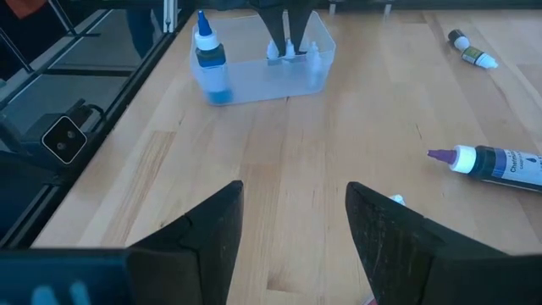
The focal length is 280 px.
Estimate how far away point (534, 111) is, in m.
0.34
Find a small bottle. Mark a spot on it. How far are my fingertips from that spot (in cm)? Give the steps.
Where the fingertips would meet: pixel (296, 198), depth ≈ 10.9 cm
Small bottle: pixel (472, 55), depth ≈ 40.6 cm
Ahead = object depth − fingertip depth = 40.6 − 10.9 = 29.7 cm
Right of the fingertips ≈ 29.4 cm
Down from the fingertips ≈ -16.2 cm
Straight-line distance = √(ahead² + right² + down²) = √(29.7² + 29.4² + (-16.2)²) = 44.8 cm
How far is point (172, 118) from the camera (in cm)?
37.3
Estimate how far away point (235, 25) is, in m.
0.48
